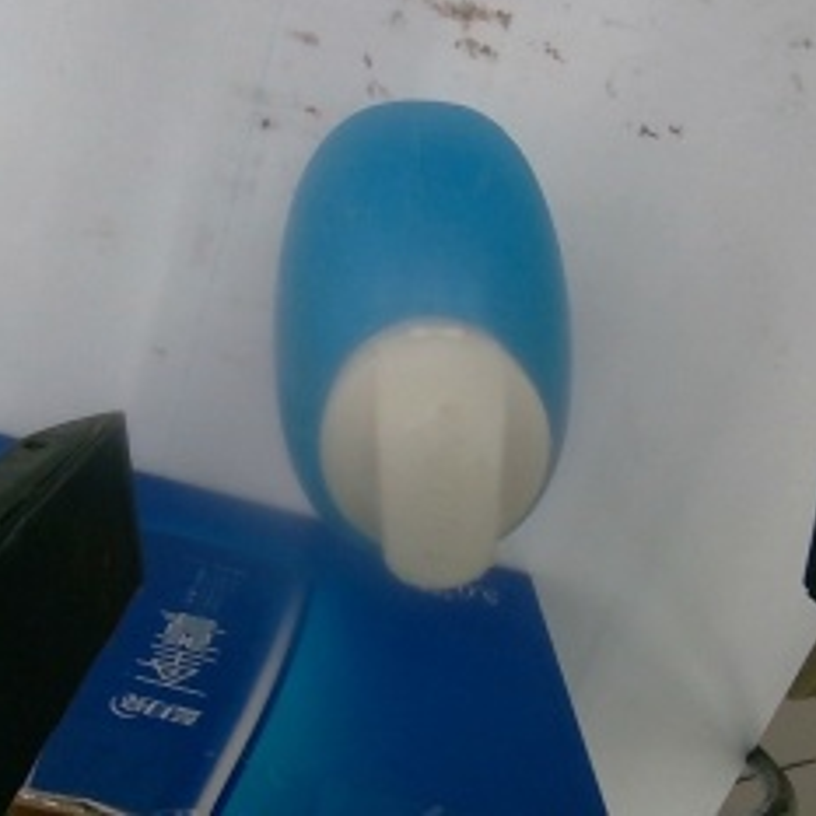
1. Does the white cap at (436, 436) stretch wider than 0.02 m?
yes
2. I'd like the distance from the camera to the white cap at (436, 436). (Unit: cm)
10 cm
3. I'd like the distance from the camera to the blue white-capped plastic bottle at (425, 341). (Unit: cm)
11 cm
